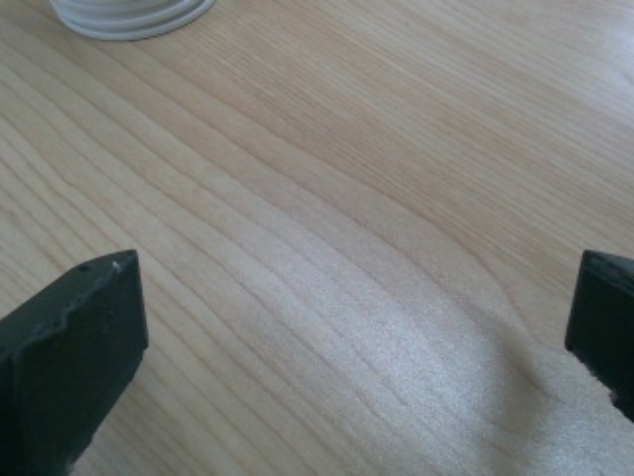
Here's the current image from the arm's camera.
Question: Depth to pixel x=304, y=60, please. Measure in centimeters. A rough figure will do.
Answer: 16 cm

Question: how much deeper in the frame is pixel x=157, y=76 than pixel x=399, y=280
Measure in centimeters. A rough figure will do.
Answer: 4 cm

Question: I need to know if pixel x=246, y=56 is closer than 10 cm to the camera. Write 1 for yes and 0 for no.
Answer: 0

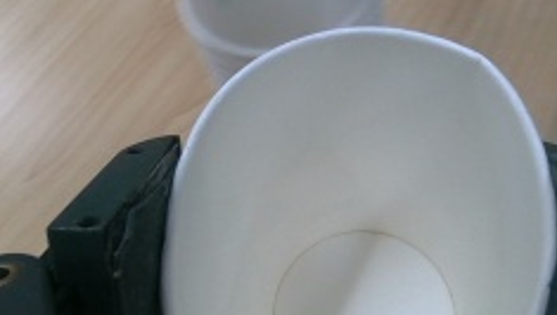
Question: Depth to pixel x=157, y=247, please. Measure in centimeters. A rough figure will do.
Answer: 9 cm

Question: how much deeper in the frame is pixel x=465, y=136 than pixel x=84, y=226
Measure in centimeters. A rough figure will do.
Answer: 2 cm

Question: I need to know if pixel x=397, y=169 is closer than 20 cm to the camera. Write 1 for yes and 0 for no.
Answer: 1

